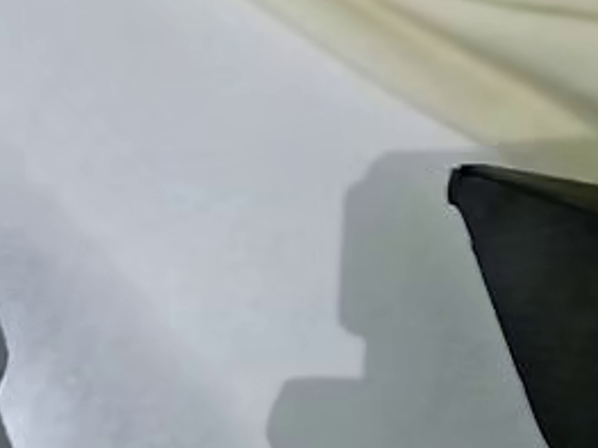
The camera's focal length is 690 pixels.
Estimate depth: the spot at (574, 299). 0.082 metres.
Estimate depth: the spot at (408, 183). 0.126 metres.
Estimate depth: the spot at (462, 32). 0.127 metres.
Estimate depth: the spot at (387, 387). 0.116 metres.
